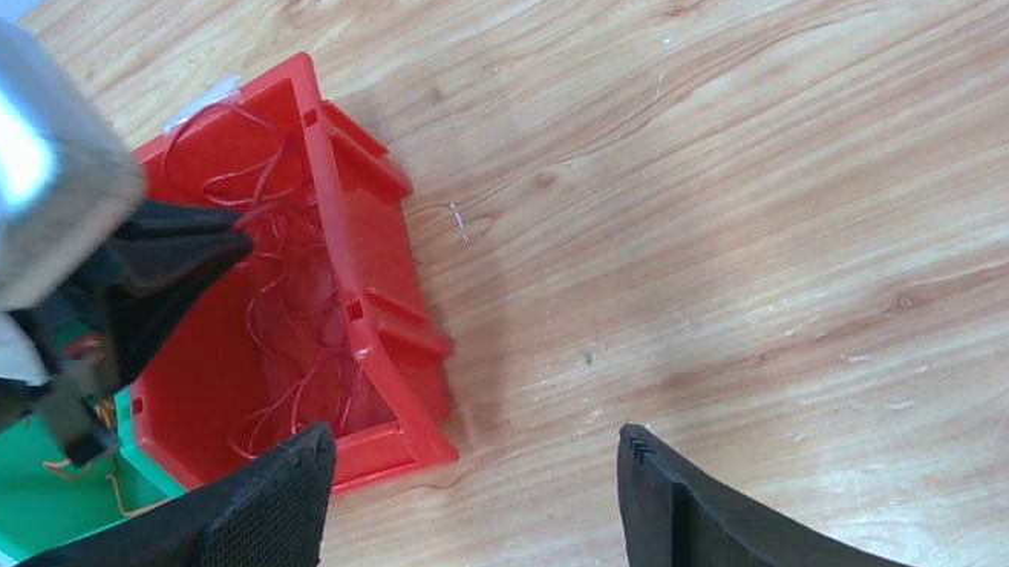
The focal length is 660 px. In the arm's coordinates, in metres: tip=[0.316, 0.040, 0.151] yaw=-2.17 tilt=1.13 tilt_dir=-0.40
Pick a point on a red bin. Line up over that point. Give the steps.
Red bin: at (305, 345)
Spot straight below the gripper: (622, 470)
Offset right in the picture ≈ -0.165 m
Offset up in the picture ≈ 0.068 m
Picture right, in the arm's axes = (cos(yaw), sin(yaw)) = (cos(-2.17), sin(-2.17)) = (-0.564, -0.826)
Picture up, in the arm's axes = (-sin(yaw), cos(yaw)) = (0.826, -0.564)
Move = offset right × picture right + offset up × picture up = -0.165 × (-0.564, -0.826) + 0.068 × (0.826, -0.564) = (0.149, 0.098) m
New position = tip + move = (0.316, 0.040) + (0.149, 0.098) = (0.465, 0.138) m
Distance to move = √(0.149² + 0.098²) = 0.178 m
Already lined up (within 0.02 m)? 0.178 ≥ 0.02, so no
